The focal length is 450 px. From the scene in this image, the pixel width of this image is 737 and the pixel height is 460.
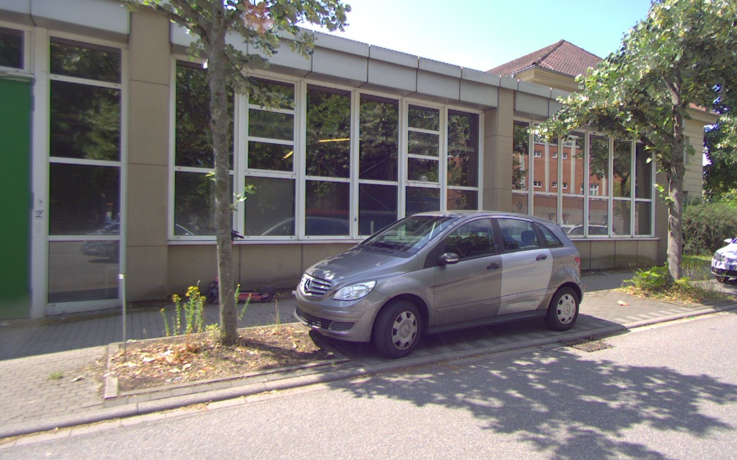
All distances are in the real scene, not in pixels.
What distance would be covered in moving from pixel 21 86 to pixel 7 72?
0.75 feet

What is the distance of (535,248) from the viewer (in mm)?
6029

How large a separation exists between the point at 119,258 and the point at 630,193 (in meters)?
14.2

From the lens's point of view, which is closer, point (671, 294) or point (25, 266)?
point (25, 266)

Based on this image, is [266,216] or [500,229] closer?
[500,229]

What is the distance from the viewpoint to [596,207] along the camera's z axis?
14786 millimetres

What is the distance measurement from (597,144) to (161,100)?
50.1ft

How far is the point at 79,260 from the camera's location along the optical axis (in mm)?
7759

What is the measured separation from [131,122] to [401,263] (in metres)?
4.96

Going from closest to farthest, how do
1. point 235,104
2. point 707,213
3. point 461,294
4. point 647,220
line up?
point 461,294, point 235,104, point 647,220, point 707,213

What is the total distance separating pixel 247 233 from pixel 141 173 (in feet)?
6.79

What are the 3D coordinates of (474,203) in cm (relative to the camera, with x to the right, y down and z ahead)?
(268, -66, 1105)

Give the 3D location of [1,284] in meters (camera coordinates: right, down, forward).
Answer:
(-5.33, 0.76, 6.82)

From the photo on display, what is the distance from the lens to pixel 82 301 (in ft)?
24.0

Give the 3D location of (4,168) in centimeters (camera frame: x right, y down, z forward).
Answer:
(-530, -88, 681)

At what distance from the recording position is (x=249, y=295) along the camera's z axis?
7841 millimetres

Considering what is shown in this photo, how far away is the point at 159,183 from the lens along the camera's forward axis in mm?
7291

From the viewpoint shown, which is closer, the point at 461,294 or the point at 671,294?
the point at 461,294

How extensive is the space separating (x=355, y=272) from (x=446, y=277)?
1.09 m

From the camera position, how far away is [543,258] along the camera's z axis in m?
5.99

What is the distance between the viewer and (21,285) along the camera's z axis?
6.92 meters

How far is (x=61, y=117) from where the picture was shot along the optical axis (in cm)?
2155

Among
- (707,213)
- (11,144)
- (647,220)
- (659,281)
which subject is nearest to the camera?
(11,144)
